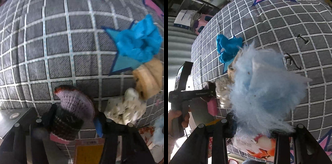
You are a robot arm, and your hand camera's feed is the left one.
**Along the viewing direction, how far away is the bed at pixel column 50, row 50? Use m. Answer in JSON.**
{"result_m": 0.096}

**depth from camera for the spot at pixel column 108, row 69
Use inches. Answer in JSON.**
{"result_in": 4.1}

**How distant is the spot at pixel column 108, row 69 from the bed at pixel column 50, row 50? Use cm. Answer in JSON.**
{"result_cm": 8.5}

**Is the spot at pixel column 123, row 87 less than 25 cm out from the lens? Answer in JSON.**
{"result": true}

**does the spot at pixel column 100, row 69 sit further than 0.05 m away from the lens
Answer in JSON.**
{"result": true}

